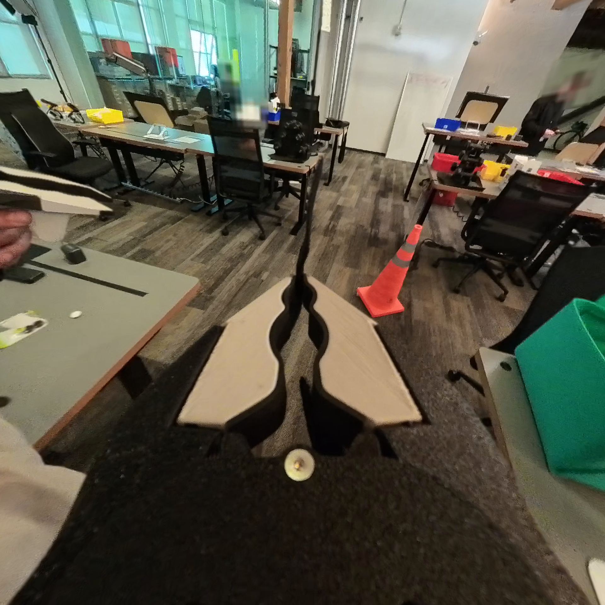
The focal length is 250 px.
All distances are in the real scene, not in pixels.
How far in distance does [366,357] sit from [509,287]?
121.90 inches

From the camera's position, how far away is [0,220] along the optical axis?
262 mm

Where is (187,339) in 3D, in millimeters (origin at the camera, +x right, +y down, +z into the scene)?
(-745, 242, 1646)

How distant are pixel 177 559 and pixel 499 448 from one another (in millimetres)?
906

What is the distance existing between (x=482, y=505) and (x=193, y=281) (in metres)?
1.133

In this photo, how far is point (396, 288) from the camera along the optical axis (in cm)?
186.0

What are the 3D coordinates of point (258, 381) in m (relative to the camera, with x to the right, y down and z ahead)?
(-0.013, 0.023, 0.074)

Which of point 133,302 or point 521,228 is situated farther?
point 521,228

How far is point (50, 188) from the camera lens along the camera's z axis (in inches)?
11.99

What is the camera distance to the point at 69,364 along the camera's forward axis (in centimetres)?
73.6

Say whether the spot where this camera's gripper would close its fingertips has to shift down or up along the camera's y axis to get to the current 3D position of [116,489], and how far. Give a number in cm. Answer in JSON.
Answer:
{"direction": "down", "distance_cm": 5.3}

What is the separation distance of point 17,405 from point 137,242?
2145 millimetres

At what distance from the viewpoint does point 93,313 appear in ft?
2.907

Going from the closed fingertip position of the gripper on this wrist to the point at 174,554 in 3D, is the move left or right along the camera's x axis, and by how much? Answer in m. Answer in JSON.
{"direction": "left", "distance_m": 0.020}

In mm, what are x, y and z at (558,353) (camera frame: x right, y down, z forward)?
(690, 138, 685)

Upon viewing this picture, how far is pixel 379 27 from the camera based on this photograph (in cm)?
486.8

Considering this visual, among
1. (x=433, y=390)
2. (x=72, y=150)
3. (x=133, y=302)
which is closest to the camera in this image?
(x=433, y=390)

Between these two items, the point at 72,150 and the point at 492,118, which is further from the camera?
the point at 492,118

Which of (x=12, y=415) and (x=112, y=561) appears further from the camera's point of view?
(x=12, y=415)

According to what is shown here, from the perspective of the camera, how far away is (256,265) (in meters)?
2.330

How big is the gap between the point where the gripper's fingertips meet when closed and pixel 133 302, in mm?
1004

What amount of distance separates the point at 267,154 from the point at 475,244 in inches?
82.55

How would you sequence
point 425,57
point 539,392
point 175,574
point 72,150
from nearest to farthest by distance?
point 175,574, point 539,392, point 72,150, point 425,57

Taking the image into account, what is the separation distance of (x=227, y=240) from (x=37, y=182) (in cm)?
240.2

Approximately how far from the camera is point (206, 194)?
10.101ft

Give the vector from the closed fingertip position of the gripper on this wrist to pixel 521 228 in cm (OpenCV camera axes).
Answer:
(167.8, -54.8, 179.1)

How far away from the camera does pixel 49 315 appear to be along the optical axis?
2.812 feet
